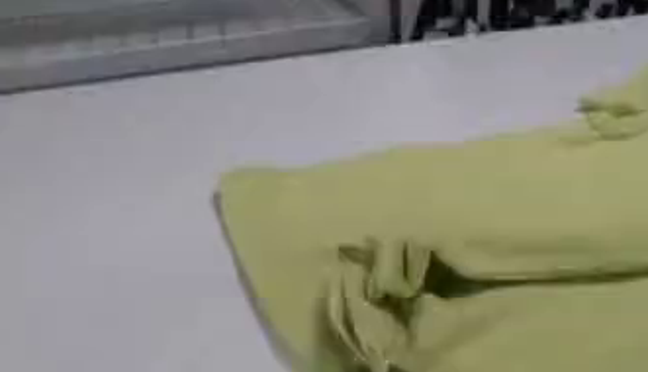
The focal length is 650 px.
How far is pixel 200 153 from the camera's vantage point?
0.470 metres

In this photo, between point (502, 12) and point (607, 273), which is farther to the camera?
point (502, 12)

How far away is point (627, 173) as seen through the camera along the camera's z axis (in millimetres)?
380

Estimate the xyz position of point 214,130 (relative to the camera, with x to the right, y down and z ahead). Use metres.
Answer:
(-0.086, -0.043, 0.516)

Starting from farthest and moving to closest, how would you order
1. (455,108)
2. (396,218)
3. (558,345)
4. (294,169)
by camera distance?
(455,108)
(294,169)
(396,218)
(558,345)

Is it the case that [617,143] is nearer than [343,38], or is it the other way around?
[617,143]

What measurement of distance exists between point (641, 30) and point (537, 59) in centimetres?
16.7

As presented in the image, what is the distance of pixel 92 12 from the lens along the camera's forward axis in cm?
134.9

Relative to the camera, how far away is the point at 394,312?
0.879ft

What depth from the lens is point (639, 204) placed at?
343 millimetres

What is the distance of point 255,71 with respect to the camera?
0.664 m

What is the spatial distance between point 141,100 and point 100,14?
819 millimetres

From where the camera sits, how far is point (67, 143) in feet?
1.681

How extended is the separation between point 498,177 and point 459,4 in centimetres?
95.8

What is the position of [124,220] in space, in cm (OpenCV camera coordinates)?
(-11.8, 2.1, 38.5)

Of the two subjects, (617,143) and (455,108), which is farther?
(455,108)

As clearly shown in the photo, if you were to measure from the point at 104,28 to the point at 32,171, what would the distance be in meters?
0.835

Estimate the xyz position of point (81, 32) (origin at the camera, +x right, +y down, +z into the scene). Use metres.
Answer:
(-0.449, -0.282, 1.223)

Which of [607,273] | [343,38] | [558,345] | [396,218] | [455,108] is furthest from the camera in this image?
[343,38]

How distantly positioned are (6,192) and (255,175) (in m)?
0.172

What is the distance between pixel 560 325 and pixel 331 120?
0.296m

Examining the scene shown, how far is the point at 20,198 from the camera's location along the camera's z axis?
1.388 feet

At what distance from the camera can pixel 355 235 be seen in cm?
33.3
